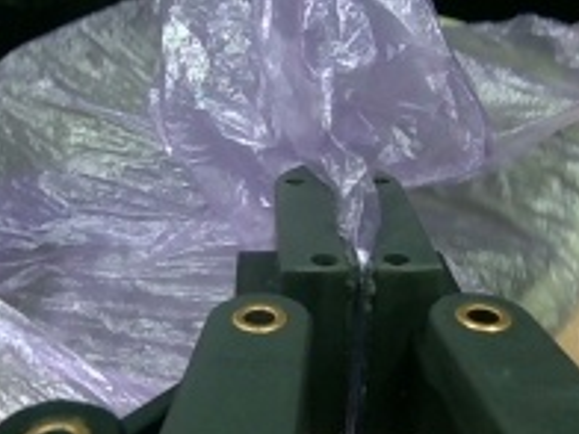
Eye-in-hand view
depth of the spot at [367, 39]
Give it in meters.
around 0.152 m

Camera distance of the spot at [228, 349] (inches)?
around 2.7 in

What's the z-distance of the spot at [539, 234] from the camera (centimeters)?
around 15.5 cm

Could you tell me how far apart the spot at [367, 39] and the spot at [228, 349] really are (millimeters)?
around 104 mm

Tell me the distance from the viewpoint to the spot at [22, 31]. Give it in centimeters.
around 204.6 cm

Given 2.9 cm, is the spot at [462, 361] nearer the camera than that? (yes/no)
no

